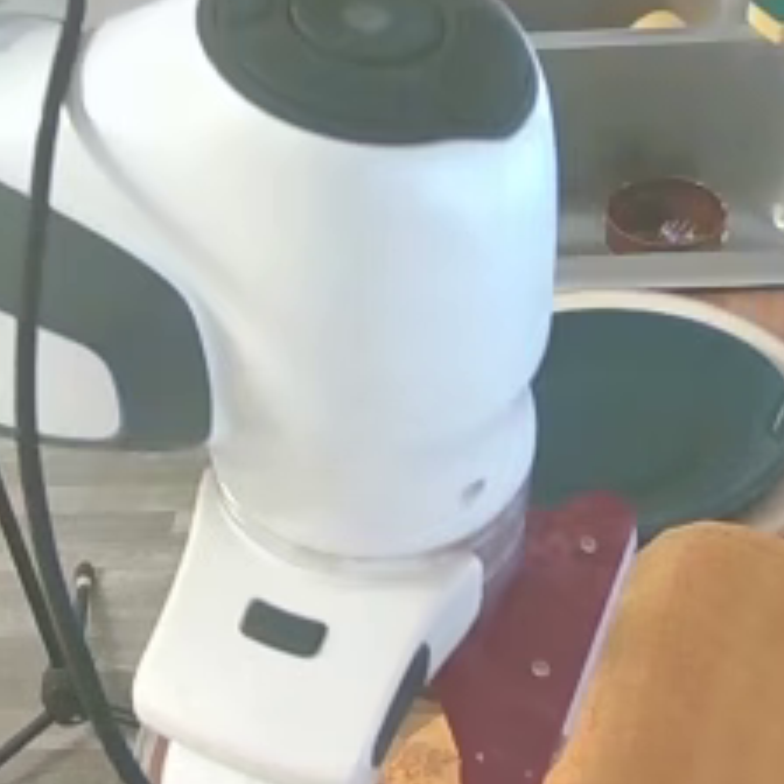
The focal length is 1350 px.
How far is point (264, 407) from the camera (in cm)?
30.5
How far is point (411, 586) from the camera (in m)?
0.338
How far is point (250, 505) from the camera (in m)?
0.340
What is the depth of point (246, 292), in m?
0.283
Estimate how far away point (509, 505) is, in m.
0.342
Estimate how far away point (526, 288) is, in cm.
28.9
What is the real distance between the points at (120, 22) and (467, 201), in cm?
8.7
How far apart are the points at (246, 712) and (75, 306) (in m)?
0.111
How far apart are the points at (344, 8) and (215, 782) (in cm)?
19.8
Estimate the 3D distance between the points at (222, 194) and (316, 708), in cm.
13.3
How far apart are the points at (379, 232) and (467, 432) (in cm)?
6.7
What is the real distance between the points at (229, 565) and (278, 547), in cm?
1.5
